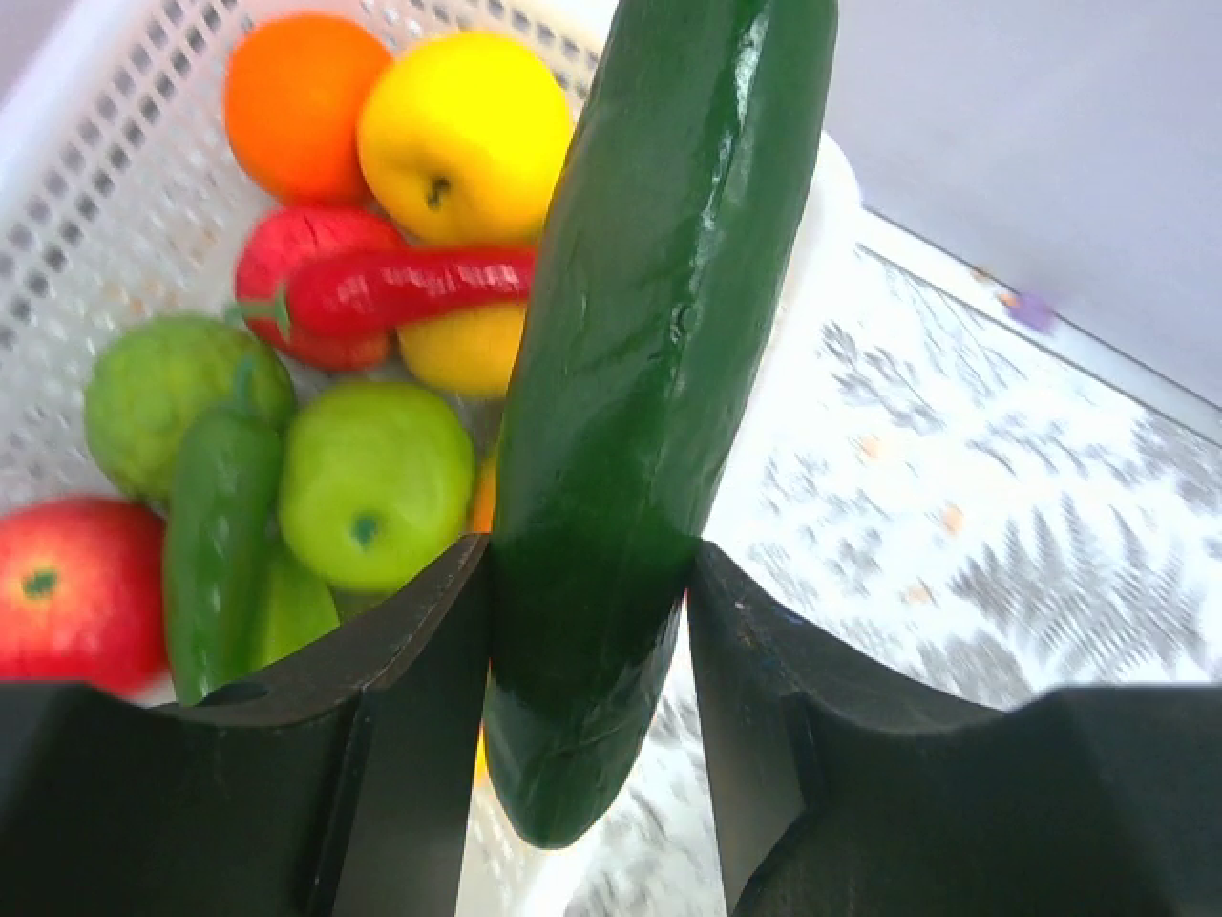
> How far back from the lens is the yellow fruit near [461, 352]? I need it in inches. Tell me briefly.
The camera sees the yellow fruit near [461, 352] at a depth of 10.8 inches.
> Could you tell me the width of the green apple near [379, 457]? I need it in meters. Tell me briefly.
Side to side, the width of the green apple near [379, 457] is about 0.066 meters.
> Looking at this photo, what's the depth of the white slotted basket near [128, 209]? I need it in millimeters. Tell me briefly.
In this image, the depth of the white slotted basket near [128, 209] is roughly 281 millimeters.
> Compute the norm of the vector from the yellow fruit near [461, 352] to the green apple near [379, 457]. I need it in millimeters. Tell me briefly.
The distance from the yellow fruit near [461, 352] to the green apple near [379, 457] is 49 millimeters.
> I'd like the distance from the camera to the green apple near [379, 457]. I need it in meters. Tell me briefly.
From the viewpoint of this photo, the green apple near [379, 457] is 0.262 meters away.
